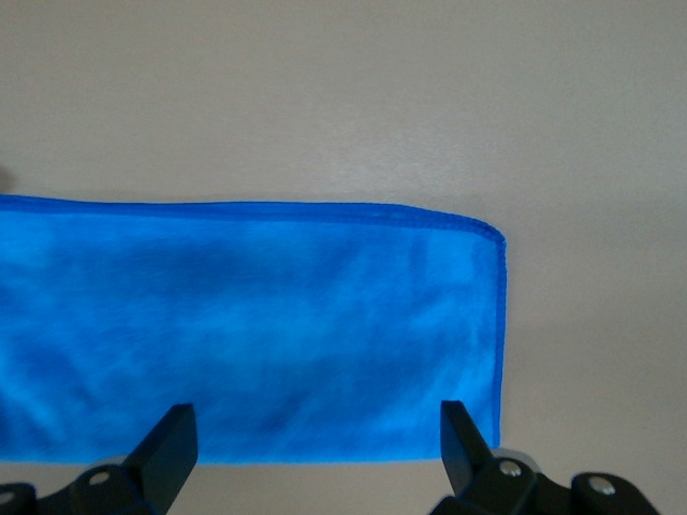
(1) Camera distance of pixel [405, 460]? Answer in mm.
Solution: Approximately 246 millimeters.
(2) Pixel [159, 355] — depth? Answer in mm.
Solution: Roughly 231 millimeters from the viewpoint.
(3) Let me know the depth of pixel [235, 413]. Answer in mm.
Solution: That's 237 millimeters.
(4) Could you estimate how far pixel [339, 258] is from the camera? Answer in mm.
Solution: About 232 millimeters from the camera.
(5) Depth of pixel [33, 192] from the viewer? Answer in mm.
Solution: Approximately 216 millimeters.
